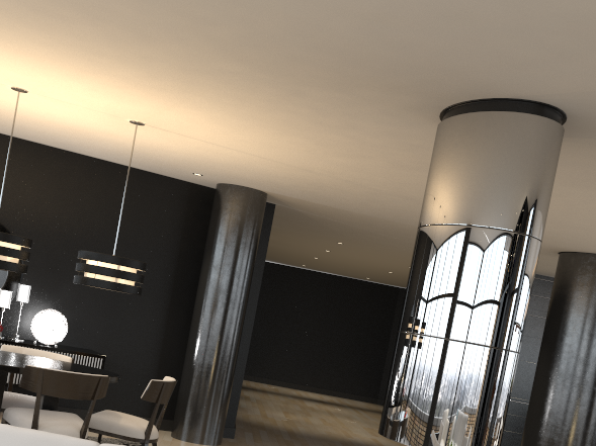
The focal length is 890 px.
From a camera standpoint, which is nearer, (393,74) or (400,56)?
(400,56)

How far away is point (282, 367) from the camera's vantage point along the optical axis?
20093 millimetres

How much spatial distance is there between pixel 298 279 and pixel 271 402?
5.00 m

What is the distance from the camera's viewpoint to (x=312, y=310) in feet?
66.5

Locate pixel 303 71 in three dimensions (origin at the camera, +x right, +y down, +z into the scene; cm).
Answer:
(3, -79, 492)

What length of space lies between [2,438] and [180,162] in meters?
5.47

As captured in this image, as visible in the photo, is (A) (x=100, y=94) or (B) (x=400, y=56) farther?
(A) (x=100, y=94)

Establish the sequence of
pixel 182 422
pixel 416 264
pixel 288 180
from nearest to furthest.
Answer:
pixel 416 264, pixel 288 180, pixel 182 422

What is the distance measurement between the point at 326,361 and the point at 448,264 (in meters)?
15.8

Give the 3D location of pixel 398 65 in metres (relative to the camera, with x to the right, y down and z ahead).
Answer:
(0.48, -0.75, 4.51)

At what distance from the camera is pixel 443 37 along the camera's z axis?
4019 millimetres

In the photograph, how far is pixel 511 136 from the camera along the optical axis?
15.2 ft

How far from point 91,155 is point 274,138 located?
3235mm

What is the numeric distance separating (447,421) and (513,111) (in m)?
1.60

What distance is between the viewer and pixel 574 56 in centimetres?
392

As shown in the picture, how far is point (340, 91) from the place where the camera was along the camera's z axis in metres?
5.17

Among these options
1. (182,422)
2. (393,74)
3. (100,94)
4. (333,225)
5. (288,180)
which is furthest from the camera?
(333,225)

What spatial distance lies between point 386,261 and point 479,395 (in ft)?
33.9

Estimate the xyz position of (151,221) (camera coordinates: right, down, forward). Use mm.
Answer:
(-1571, -5, 9702)

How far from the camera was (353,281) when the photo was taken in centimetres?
2042

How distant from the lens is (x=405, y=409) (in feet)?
15.4

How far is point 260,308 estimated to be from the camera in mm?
20187

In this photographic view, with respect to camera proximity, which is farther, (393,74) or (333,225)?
(333,225)
